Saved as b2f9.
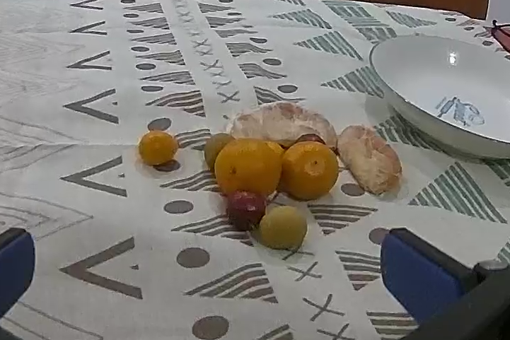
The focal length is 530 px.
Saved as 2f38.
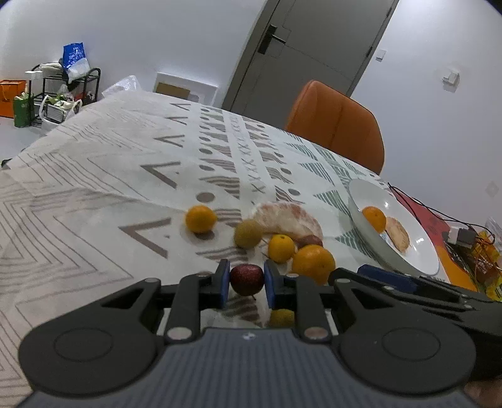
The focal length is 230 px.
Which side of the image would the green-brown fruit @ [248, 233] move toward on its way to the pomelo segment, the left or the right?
right

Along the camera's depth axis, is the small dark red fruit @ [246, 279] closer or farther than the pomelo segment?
closer

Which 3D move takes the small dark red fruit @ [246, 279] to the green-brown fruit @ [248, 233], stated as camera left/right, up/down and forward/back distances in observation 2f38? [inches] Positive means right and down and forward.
(0.1, -0.8, 2.8)

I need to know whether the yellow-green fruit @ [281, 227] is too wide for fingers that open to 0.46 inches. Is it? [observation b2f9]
Yes.

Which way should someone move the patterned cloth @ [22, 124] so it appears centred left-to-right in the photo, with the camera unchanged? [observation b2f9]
right

